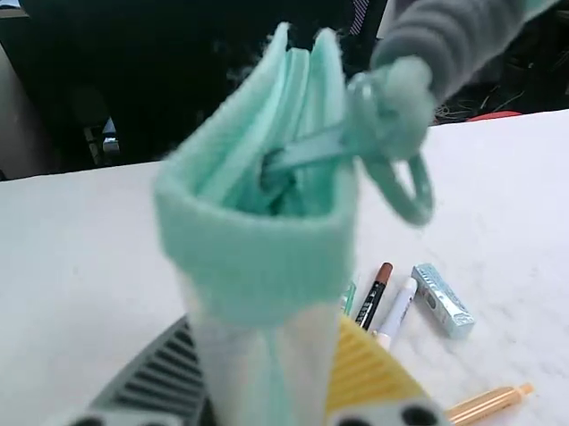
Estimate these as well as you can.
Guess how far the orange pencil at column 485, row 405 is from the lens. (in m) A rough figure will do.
Somewhere near 0.24 m.

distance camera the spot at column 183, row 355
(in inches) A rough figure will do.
About 5 in.

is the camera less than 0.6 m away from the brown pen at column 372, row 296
Yes.

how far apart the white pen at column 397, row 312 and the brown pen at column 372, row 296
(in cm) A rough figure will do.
Around 2 cm.

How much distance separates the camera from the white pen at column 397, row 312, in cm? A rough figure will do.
29 cm or so.

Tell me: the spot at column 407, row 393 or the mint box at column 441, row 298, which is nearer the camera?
The spot at column 407, row 393 is closer.

